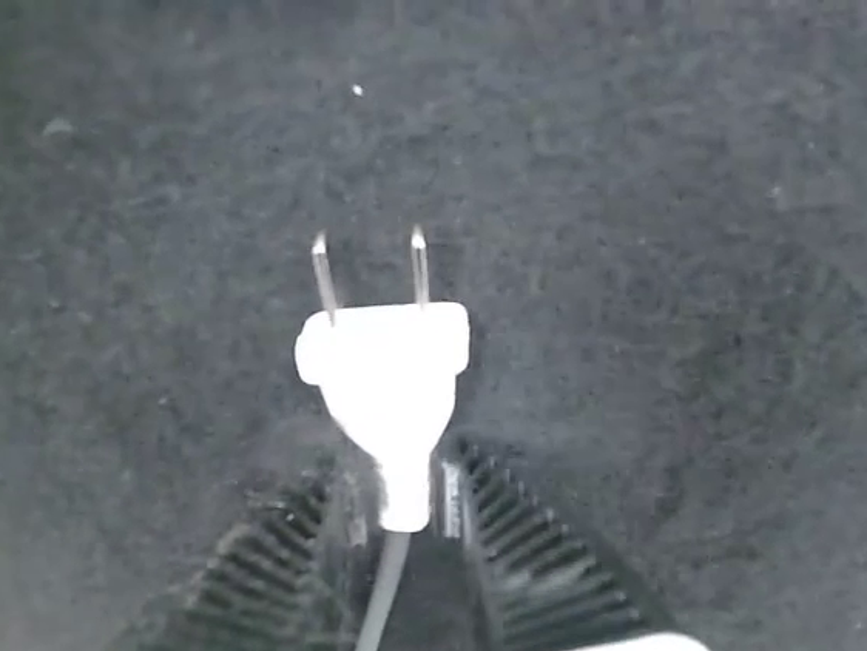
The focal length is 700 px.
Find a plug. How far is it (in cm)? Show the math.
Pixel: (384, 361)
Opposite edges: (295, 360), (456, 389)
Apparent span = sqrt((456 - 295)^2 + (389 - 360)^2) = 164 px
Actual span: about 2.5 cm
Distance = focal length * actual span / apparent span = 700 * 2.5 / 164 = 10.7 cm
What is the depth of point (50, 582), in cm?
12.2
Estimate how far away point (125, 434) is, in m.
0.111
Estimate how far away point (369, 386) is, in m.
0.107
